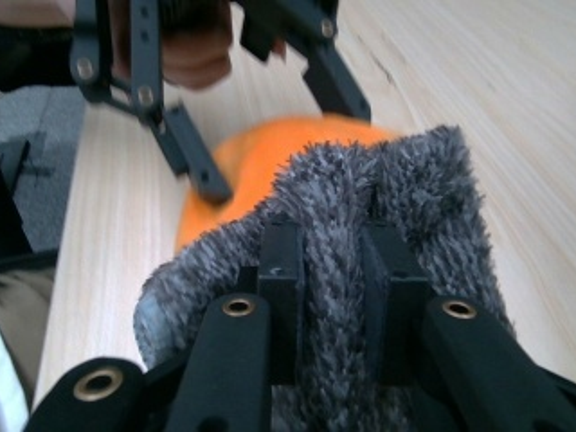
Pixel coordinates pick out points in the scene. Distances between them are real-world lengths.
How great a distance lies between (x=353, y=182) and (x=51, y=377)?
184mm

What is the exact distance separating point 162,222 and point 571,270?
0.796 feet

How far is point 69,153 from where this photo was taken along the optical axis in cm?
127.5

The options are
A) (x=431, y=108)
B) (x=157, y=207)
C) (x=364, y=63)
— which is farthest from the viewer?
(x=364, y=63)

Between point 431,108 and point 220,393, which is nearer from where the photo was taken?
point 220,393

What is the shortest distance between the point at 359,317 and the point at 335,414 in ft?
0.061

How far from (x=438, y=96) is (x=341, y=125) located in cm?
21.0

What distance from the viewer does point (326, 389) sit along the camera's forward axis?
0.244 ft

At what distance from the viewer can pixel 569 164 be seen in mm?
275

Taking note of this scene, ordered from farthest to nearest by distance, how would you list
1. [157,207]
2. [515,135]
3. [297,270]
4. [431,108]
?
1. [431,108]
2. [515,135]
3. [157,207]
4. [297,270]

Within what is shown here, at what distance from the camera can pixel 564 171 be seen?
0.889ft

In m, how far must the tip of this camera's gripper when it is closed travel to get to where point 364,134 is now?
0.064

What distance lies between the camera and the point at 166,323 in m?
0.077

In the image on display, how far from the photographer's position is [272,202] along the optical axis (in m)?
0.091

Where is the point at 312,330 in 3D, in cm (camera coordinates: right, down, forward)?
(0.5, 2.2, 7.6)

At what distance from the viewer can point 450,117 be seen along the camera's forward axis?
311 mm

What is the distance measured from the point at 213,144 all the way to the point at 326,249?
0.232 m

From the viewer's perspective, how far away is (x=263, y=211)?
92mm

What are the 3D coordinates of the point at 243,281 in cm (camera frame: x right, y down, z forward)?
(-0.9, 1.3, 7.9)

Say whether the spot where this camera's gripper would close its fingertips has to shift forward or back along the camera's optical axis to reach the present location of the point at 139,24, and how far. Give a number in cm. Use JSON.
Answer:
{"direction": "forward", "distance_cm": 3.3}

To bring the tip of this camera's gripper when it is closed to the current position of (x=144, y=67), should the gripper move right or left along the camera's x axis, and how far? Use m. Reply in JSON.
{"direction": "left", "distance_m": 0.061}

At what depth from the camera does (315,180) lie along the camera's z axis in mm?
85

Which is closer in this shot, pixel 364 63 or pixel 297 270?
pixel 297 270

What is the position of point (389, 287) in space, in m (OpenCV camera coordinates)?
(0.017, 0.012, 0.067)

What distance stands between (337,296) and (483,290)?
3.6 centimetres

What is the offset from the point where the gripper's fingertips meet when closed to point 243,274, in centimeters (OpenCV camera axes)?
(-1.7, 0.6, -3.1)
